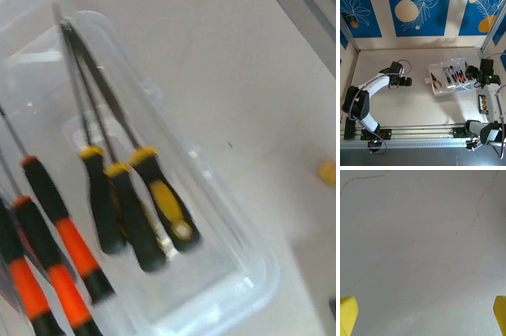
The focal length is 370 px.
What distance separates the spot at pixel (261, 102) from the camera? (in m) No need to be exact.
0.32 m
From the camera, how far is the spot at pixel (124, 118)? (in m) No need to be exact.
0.22 m
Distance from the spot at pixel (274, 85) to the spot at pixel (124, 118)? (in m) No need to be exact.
0.17 m
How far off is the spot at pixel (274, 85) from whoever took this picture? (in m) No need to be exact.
0.32 m
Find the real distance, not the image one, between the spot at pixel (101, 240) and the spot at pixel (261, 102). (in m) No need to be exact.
0.20 m
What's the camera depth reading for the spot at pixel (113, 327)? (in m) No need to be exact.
0.30 m
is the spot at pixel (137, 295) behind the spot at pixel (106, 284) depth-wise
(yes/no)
yes
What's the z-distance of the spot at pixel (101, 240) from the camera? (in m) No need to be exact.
0.19 m
